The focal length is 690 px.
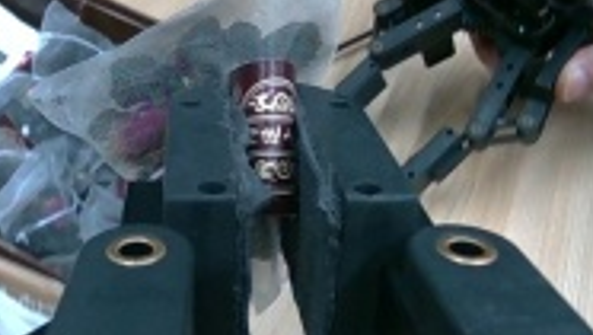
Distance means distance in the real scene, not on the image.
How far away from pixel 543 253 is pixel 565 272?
0.013 m

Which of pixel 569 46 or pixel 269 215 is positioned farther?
pixel 569 46

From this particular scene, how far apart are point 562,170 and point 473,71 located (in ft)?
0.271

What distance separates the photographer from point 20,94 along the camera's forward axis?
0.263 metres

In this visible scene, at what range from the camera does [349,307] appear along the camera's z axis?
0.290 feet

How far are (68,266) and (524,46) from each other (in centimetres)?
23.1

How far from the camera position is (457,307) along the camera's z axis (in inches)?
2.77

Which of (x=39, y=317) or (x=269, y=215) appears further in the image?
(x=39, y=317)

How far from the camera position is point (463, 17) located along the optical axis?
1.159 ft

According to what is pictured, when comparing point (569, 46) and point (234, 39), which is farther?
point (569, 46)

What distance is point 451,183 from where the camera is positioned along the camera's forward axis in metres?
0.371

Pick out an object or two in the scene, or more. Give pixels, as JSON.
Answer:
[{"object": "translucent mesh tea sachet", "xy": [237, 46]}]

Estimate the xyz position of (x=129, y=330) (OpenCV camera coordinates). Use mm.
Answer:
(-16, 15, 64)

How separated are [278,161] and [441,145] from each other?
9.02 inches

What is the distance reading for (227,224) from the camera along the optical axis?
0.084m

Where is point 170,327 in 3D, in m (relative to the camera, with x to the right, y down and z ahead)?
(-0.012, 0.015, 0.065)

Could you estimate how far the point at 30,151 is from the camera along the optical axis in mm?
247

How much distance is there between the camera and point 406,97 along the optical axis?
16.14 inches
